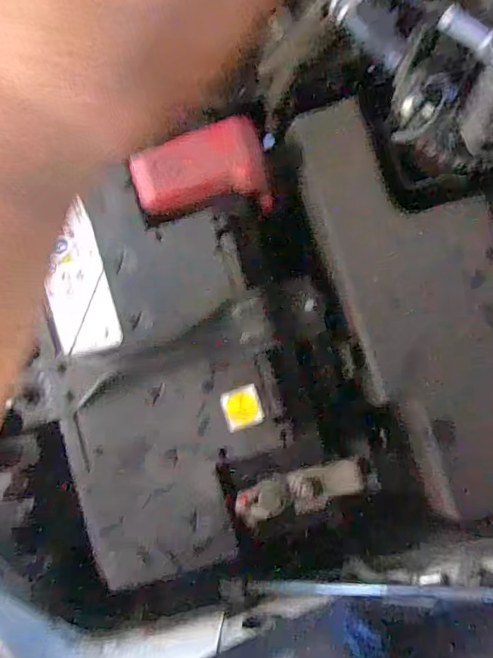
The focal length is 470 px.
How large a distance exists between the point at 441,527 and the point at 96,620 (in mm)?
226

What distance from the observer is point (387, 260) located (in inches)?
12.19

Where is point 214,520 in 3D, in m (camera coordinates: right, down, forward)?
(-0.021, 0.123, 0.302)

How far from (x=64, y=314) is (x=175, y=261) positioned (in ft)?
0.27

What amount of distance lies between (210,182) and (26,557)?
10.91 inches

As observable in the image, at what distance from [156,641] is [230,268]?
238mm

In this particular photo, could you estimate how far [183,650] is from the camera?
282 millimetres

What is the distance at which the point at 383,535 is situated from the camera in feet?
0.95

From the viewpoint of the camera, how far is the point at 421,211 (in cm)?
30.4

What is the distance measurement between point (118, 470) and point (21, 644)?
0.12 m

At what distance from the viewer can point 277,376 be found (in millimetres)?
302

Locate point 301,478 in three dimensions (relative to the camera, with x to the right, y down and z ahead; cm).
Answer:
(3.5, 9.5, 30.0)

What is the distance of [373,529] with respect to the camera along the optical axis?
0.29m

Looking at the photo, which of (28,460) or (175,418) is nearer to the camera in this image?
(175,418)

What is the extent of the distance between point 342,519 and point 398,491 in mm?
39

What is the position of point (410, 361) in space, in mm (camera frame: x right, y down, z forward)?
(107, 21, 308)

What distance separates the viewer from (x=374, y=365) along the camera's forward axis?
1.018 feet

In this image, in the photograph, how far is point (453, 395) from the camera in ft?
0.99

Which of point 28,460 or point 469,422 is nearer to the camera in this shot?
point 469,422

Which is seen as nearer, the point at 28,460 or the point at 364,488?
the point at 364,488

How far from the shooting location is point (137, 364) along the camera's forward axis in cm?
30.4
